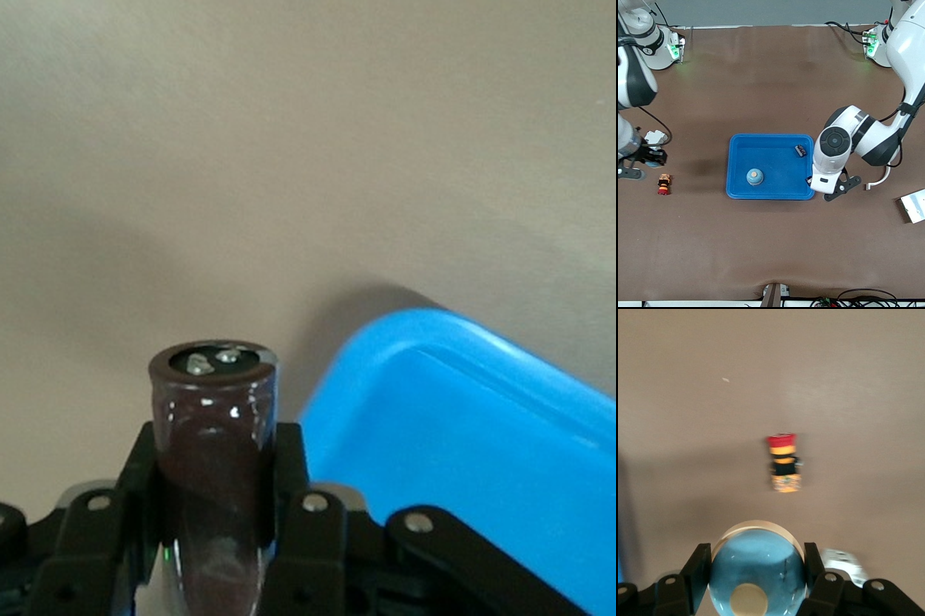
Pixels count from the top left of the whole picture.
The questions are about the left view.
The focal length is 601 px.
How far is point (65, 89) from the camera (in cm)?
25.6
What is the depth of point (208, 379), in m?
0.128
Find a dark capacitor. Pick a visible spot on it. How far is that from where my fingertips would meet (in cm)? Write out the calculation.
Where the fingertips would meet: pixel (220, 478), depth ≈ 16.4 cm
Dark capacitor: pixel (216, 471), depth ≈ 12.8 cm
Ahead = object depth − fingertip depth = 12.8 − 16.4 = -3.6 cm
Right of the fingertips ≈ 0.1 cm
Down from the fingertips ≈ -1.5 cm
Distance = √(ahead² + right² + down²) = √((-3.6)² + 0.1² + (-1.5)²) = 3.9 cm
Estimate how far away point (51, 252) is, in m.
0.265
